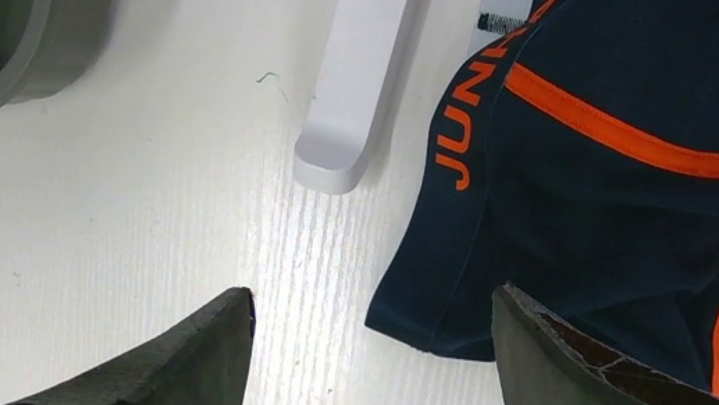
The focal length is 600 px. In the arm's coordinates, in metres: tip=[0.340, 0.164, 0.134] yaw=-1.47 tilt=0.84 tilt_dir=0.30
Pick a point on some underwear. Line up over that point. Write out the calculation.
Underwear: pixel (696, 137)
Spot straight below the gripper: (426, 253)
Offset right in the image ≈ 0.100 m
Offset up in the image ≈ 0.046 m
Image right, in the arm's axes = (cos(yaw), sin(yaw)) = (cos(-1.47), sin(-1.47)) = (0.101, -0.995)
Image up, in the arm's axes = (-sin(yaw), cos(yaw)) = (0.995, 0.101)
Move = offset right × image right + offset up × image up = 0.100 × (0.101, -0.995) + 0.046 × (0.995, 0.101) = (0.056, -0.095) m
New position = tip + move = (0.340, 0.164) + (0.056, -0.095) = (0.396, 0.069) m
Length of the move = √(0.056² + (-0.095)²) = 0.110 m
Lined up before the move (within 0.02 m)? 0.110 ≥ 0.02, so no
